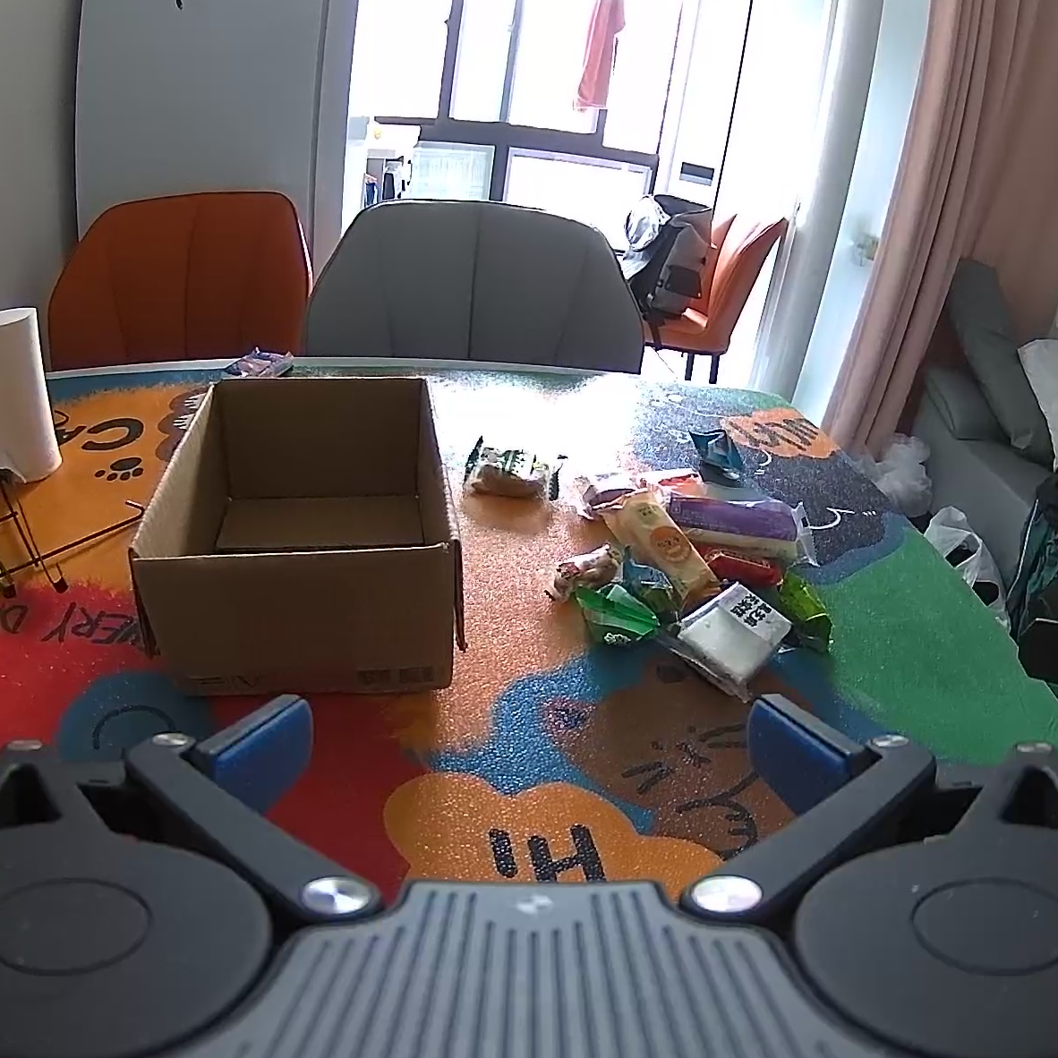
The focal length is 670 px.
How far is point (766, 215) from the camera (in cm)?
187.1
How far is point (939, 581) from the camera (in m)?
0.503
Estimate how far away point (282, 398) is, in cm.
42.1
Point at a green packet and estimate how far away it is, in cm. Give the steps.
Location: (617, 619)
Opposite edges: (605, 587), (631, 643)
Span in the image = √((631 - 605)² + (643 - 587)²) = 62 px
Actual span ≈ 3.5 cm
Distance from the camera = focal length · actual span / span in the image = 670 · 3.5 / 62 = 37.8 cm
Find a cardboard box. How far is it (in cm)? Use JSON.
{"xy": [294, 554], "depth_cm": 26.9}
